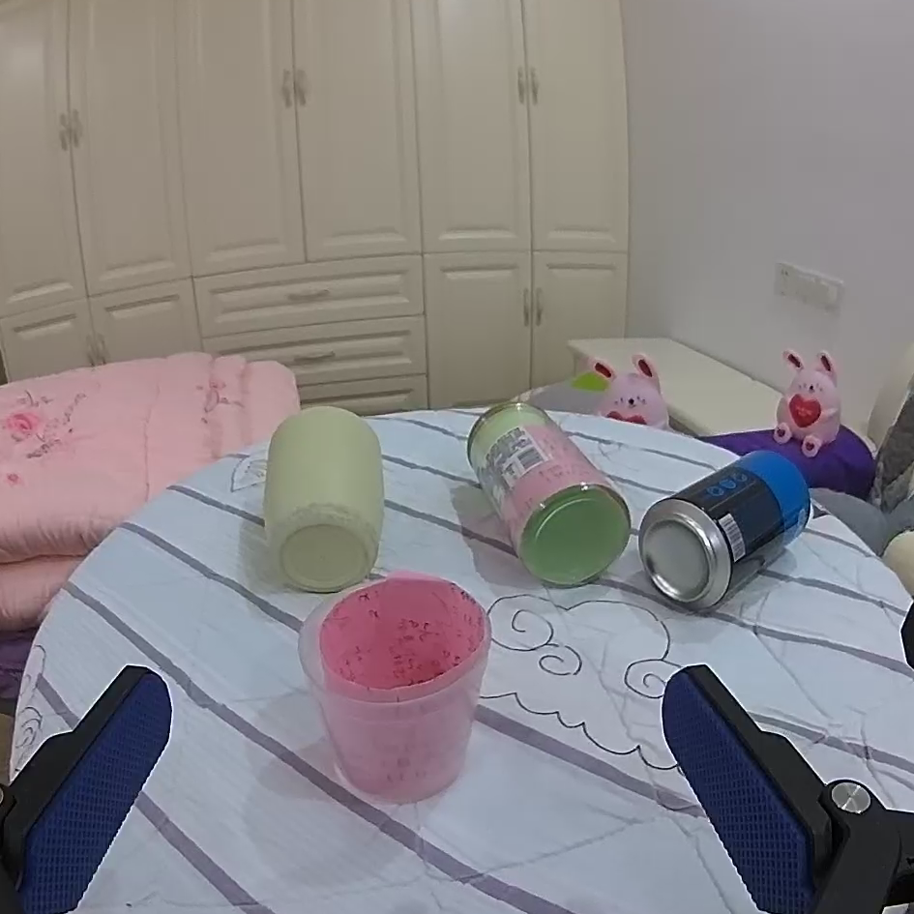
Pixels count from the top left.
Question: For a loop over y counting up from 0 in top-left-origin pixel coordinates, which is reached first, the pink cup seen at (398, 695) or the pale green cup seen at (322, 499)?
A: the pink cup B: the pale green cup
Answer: B: the pale green cup

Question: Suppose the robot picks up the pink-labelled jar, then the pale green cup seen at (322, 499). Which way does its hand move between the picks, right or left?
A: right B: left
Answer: B: left

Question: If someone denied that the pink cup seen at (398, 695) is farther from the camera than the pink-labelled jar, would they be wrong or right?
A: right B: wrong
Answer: A: right

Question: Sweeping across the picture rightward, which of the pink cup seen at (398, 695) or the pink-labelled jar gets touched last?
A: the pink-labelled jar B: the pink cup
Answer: A: the pink-labelled jar

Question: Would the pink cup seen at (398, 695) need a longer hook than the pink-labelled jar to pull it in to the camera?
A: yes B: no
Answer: B: no

